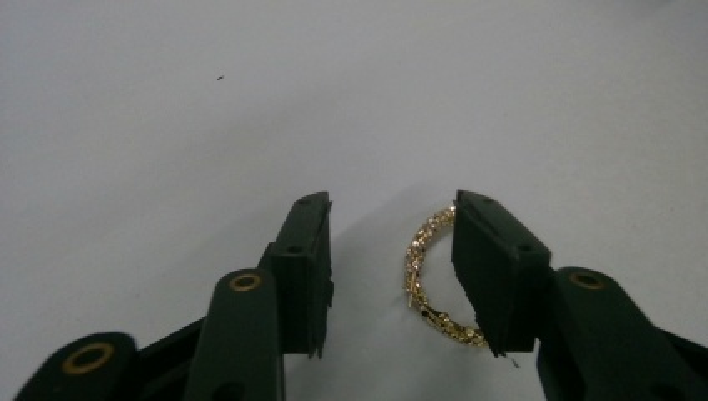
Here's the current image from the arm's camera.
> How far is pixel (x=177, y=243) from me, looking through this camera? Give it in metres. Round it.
about 0.12 metres
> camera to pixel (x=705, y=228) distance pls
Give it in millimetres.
about 134 millimetres
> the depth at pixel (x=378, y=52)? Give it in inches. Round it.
about 7 inches
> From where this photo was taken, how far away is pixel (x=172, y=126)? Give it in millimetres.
about 146 millimetres
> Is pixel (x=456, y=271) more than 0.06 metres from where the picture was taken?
yes
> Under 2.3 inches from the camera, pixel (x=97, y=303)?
no
